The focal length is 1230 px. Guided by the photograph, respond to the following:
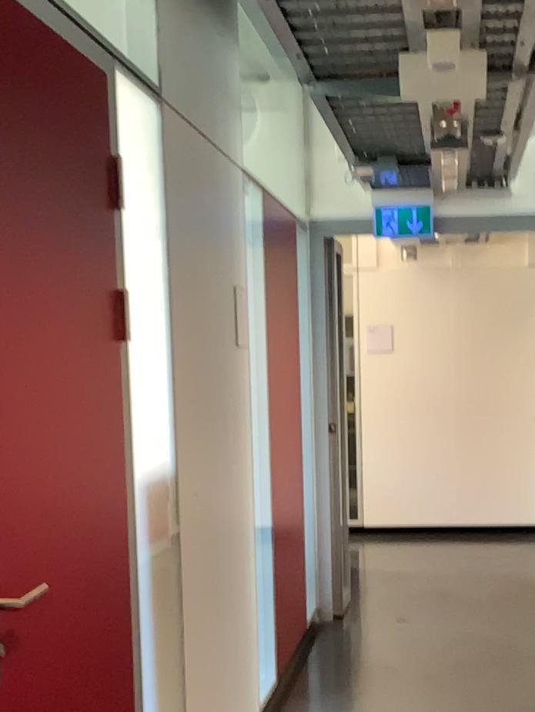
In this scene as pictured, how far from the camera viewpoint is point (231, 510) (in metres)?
4.37

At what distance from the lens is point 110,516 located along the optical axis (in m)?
2.86

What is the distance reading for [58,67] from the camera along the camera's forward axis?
8.37ft

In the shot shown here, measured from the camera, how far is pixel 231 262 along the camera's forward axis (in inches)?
178

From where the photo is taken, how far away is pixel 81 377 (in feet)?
8.70

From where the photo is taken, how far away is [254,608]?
4.74 metres

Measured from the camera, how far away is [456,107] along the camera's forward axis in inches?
153

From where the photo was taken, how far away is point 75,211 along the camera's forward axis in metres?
2.65

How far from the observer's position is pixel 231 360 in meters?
4.46

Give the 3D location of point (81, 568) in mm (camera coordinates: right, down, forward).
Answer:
(-395, 452, 2627)
